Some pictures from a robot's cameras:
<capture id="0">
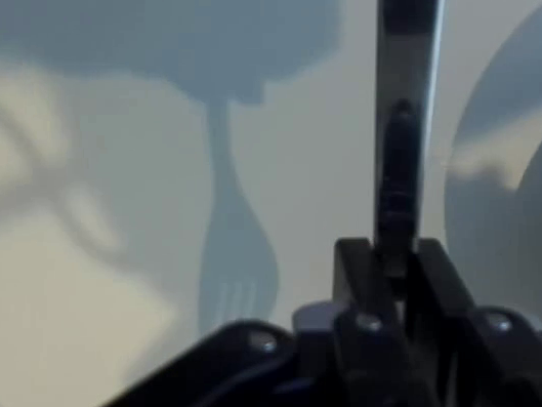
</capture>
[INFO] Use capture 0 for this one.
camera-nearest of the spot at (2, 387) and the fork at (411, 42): fork at (411, 42)
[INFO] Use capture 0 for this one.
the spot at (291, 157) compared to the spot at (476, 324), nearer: spot at (476, 324)
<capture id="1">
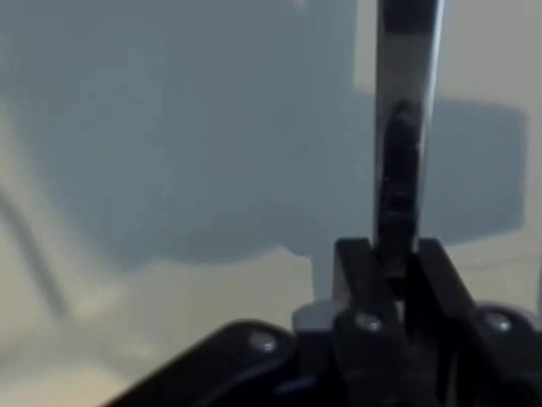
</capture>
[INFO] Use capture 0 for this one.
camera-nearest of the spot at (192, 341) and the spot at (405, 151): spot at (405, 151)
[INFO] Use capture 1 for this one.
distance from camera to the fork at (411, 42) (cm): 16
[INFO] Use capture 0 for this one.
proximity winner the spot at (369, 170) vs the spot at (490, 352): spot at (490, 352)
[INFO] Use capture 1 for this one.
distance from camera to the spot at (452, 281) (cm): 15
